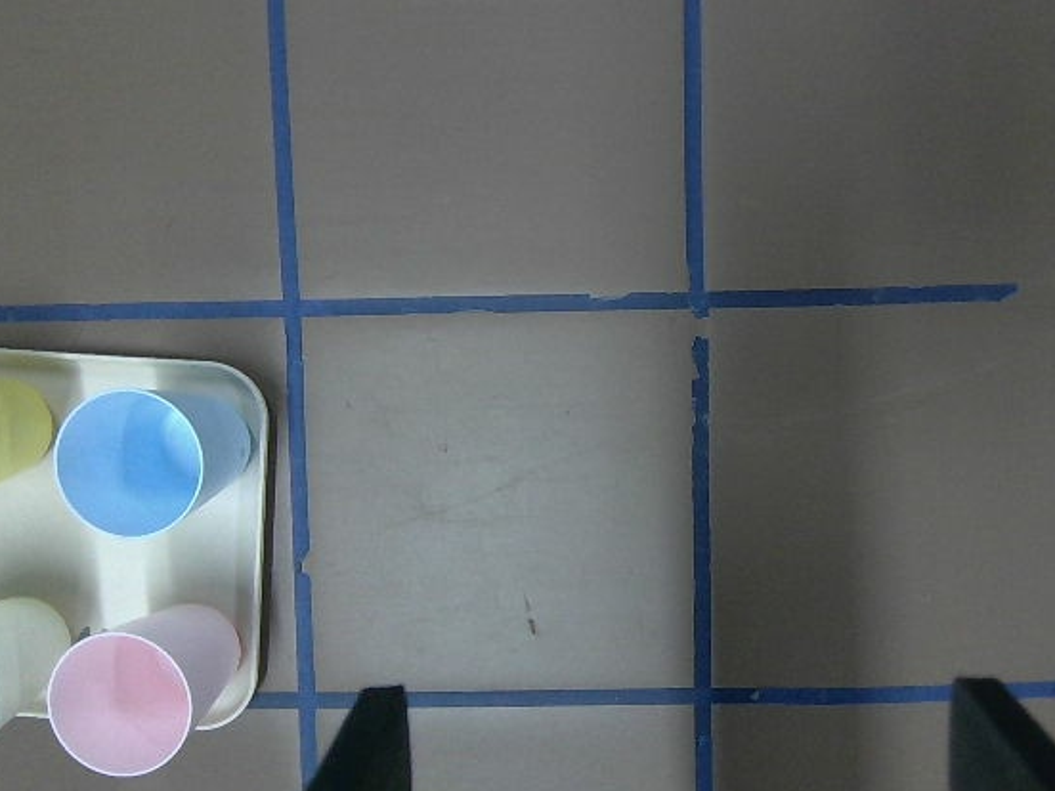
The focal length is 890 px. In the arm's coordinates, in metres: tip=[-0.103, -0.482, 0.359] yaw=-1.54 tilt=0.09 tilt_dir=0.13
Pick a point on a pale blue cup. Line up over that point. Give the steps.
Pale blue cup: pixel (144, 455)
Going straight down, the gripper lands at: (637, 462)
Gap right in the picture ≈ -0.281 m
Gap up in the picture ≈ 0.014 m
Picture right, in the arm's axes = (cos(yaw), sin(yaw)) = (cos(-1.54), sin(-1.54)) = (0.031, -1.000)
Picture up, in the arm's axes = (-sin(yaw), cos(yaw)) = (1.000, 0.031)
Move = gap right × picture right + gap up × picture up = -0.281 × (0.031, -1.000) + 0.014 × (1.000, 0.031) = (0.005, 0.281) m
Target = tip + move = (-0.103, -0.482) + (0.005, 0.281) = (-0.098, -0.201) m
Distance to move = √(0.005² + 0.281²) = 0.281 m
Lined up to begin with (within 0.02 m)? 0.281 ≥ 0.02, so no
